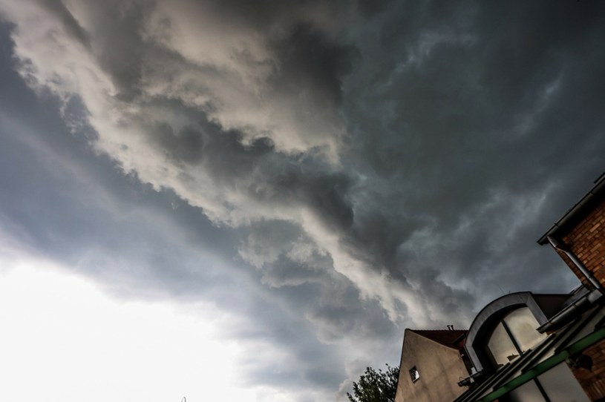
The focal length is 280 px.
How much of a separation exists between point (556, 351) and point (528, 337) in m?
5.90

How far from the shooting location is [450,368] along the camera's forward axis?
56.5 ft

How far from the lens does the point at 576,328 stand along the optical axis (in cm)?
795

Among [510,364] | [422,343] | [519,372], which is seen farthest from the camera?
[422,343]

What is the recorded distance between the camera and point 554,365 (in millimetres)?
7594

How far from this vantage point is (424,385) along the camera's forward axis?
768 inches

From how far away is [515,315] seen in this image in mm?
13172

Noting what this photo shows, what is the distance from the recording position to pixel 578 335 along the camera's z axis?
7.59 m

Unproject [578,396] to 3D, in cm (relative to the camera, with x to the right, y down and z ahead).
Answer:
(735, 520, 745)

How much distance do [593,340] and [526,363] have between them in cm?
316

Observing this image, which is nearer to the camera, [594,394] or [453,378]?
[594,394]

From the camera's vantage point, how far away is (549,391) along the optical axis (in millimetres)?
8180

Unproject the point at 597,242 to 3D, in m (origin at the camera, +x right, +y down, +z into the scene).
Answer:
(8.81, 1.23, 8.38)

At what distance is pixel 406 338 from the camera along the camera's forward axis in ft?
73.8

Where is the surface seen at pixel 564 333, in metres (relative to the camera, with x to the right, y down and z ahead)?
(7.93, 4.01, 8.48)

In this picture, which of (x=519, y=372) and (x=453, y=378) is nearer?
(x=519, y=372)

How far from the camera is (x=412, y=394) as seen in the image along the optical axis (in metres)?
20.7

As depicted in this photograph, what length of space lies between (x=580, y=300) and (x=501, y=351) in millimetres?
6975

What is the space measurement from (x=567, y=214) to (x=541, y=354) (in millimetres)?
4470

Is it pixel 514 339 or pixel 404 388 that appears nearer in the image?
pixel 514 339

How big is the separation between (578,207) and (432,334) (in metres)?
16.6

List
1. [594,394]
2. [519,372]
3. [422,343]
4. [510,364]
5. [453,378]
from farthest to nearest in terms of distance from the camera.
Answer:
[422,343] > [453,378] > [510,364] > [519,372] > [594,394]

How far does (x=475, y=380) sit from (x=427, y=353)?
17.6 feet
